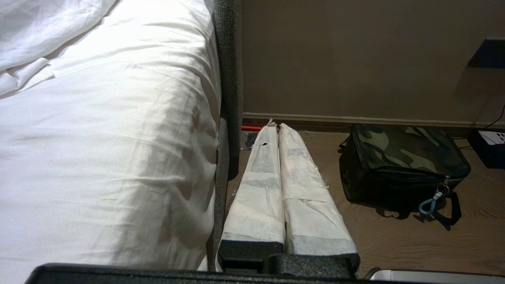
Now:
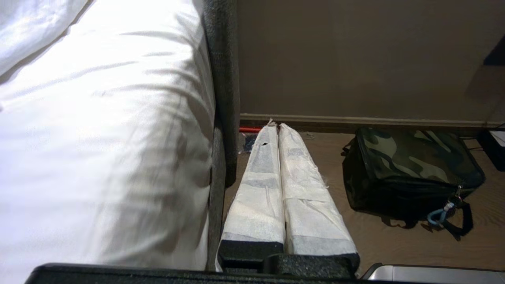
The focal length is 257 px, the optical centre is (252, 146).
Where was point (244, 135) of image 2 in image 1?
[246, 133]
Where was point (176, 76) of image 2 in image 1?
[191, 59]
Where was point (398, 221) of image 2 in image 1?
[391, 212]
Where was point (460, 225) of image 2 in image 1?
[449, 216]
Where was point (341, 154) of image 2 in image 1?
[338, 151]
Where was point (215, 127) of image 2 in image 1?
[221, 116]
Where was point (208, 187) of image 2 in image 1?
[215, 165]
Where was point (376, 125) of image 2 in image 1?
[371, 125]
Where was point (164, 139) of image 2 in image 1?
[183, 104]
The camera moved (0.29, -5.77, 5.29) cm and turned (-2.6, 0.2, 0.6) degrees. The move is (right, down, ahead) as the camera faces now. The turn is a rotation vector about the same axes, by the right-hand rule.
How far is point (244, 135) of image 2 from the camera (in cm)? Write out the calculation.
In image 1: (246, 133)
Lens distortion: small
Without the rotation = (246, 133) rotated by (2.6, -0.2, -0.6) degrees = (245, 121)
Parallax in y = 121 - 135 = -14 px
Pixels from centre = 121 - 146 = -25 px
Depth = (focal length · move down - pixels from centre · move ahead) / parallax = (257 · (-5.77) - (-25) · 5.29) / (-14) = (-1482.89 - (-132.25)) / (-14) = -1350.64 / (-14) = 96.5 cm
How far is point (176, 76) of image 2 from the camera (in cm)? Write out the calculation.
In image 1: (191, 59)
Lens distortion: small
Without the rotation = (191, 59) rotated by (2.6, -0.2, -0.6) degrees = (188, 46)
Parallax in y = 46 - 76 = -30 px
Pixels from centre = 46 - 146 = -100 px
Depth = (focal length · move down - pixels from centre · move ahead) / parallax = (257 · (-5.77) - (-100) · 5.29) / (-30) = (-1482.89 - (-529)) / (-30) = -953.89 / (-30) = 31.8 cm
